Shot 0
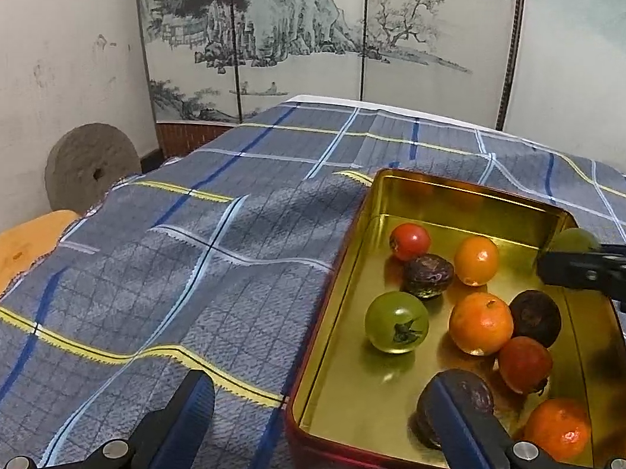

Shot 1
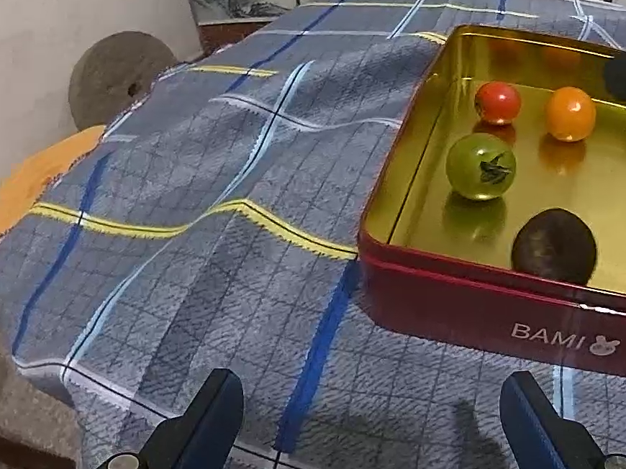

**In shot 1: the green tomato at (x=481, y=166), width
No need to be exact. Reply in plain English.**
Just about 4 centimetres.

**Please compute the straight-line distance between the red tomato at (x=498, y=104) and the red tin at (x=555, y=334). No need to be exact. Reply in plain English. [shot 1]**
About 17 centimetres, straight-line.

